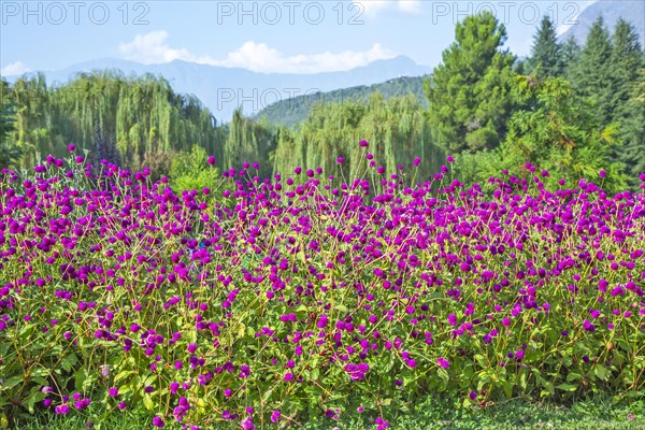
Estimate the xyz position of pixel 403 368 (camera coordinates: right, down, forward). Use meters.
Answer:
(0.47, 0.89, 3.87)

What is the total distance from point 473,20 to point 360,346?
32.3 metres

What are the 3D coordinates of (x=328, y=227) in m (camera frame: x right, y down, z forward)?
(0.04, 0.07, 4.06)

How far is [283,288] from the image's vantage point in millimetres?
3764

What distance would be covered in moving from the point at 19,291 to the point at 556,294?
3.28m

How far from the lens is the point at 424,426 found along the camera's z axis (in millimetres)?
3783

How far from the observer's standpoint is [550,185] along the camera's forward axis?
43.5 feet

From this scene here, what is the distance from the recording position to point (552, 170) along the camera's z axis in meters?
13.9

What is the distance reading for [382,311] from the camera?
3943mm

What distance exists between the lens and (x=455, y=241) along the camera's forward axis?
431 cm

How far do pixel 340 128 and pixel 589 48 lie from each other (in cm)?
2166

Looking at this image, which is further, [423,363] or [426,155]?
[426,155]

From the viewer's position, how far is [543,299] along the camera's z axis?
423 centimetres

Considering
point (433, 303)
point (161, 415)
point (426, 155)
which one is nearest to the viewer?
point (161, 415)

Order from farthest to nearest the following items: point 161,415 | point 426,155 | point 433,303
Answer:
point 426,155
point 433,303
point 161,415

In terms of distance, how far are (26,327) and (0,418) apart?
0.53 metres

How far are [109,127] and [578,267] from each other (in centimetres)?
1303

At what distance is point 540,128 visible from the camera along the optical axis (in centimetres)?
1398

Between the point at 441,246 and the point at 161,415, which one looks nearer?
the point at 161,415

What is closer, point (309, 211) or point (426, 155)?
point (309, 211)

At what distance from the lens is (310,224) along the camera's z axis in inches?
169

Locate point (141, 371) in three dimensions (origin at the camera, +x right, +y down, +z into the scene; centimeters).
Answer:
(-101, 87, 372)

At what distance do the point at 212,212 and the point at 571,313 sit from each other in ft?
8.87
